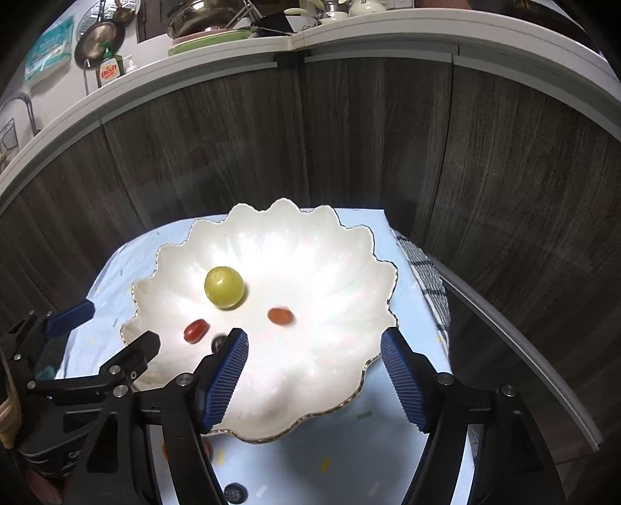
**Question:** please estimate depth for the spot at (473, 305)
Roughly is fine. Spell it out.
**Answer:** Three hundred twenty-four millimetres

**Question:** Is distance camera to the spot at (287, 71) smaller than 800 millimetres?
**Answer:** Yep

**Question:** dist the spot at (473, 305) to the spot at (148, 269)? Roughly is fine. Spell it out.
**Answer:** Five hundred forty-six millimetres

**Question:** What distance separates the spot at (287, 71) from the spot at (254, 332)? Roughly is fine. Spell it out.
**Answer:** Five hundred forty millimetres

